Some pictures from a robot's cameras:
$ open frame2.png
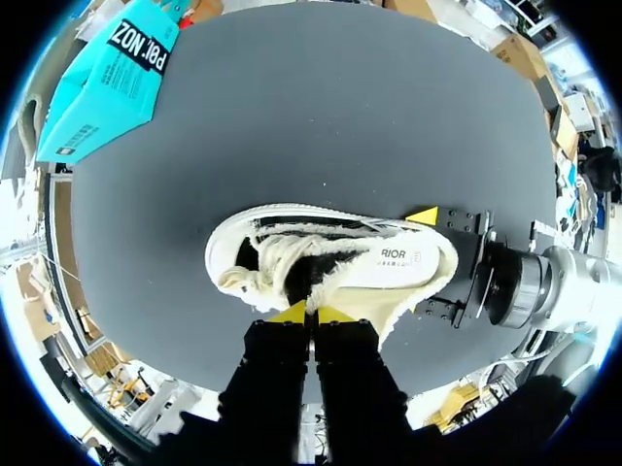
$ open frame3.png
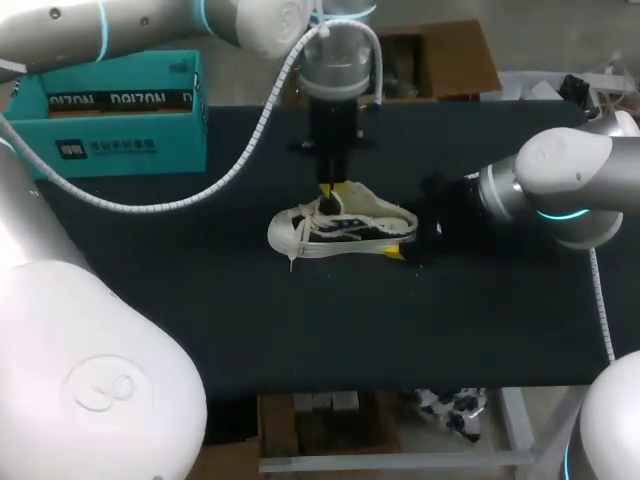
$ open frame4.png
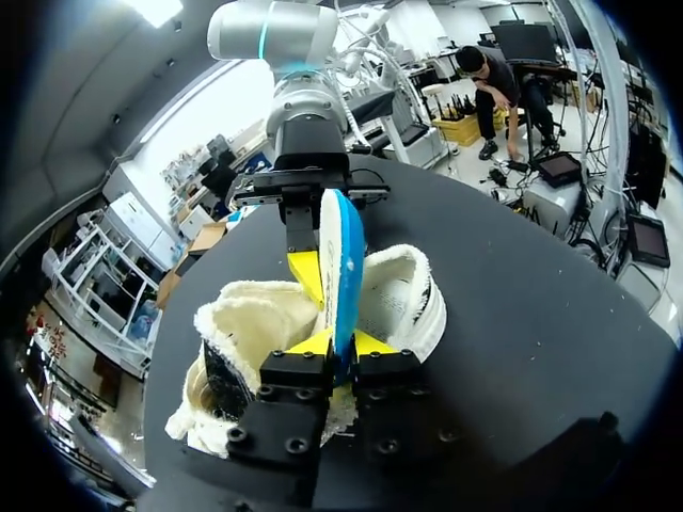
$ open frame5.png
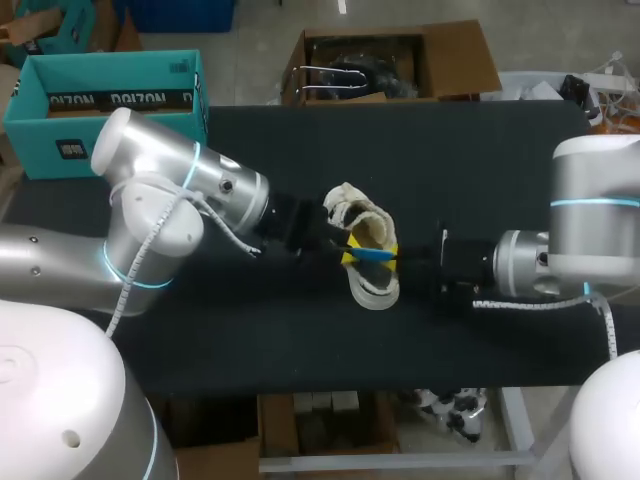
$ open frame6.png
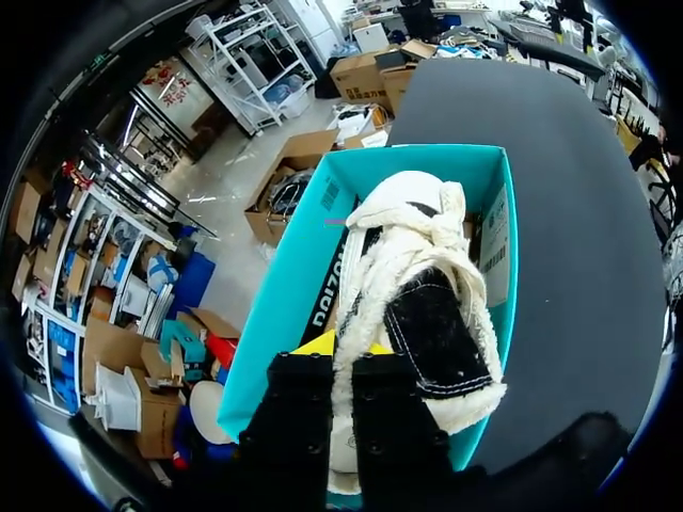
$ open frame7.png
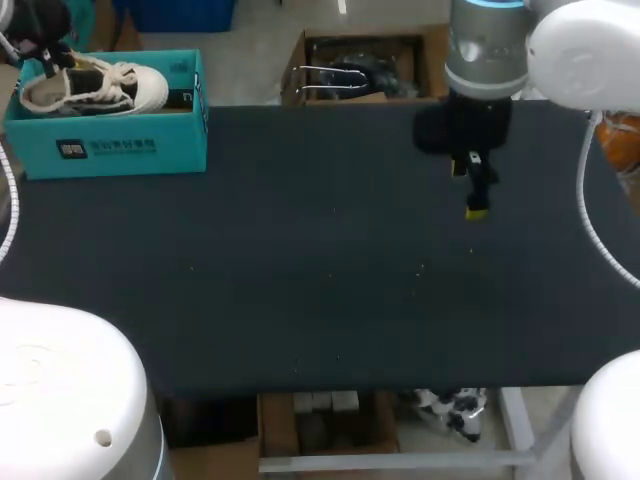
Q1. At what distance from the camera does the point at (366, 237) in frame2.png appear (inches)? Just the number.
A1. 7.0

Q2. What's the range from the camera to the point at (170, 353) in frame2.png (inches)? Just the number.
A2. 9.9

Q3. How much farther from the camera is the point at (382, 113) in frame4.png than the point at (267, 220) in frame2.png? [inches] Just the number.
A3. 35.4

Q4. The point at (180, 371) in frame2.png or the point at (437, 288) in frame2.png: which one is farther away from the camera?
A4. point at (180, 371) in frame2.png

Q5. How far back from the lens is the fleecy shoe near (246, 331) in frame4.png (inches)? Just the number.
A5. 4.4

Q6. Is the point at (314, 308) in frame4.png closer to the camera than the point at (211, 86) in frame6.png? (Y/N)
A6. Y

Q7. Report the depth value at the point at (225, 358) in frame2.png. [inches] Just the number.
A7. 9.7

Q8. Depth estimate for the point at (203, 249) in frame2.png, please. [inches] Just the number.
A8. 8.9

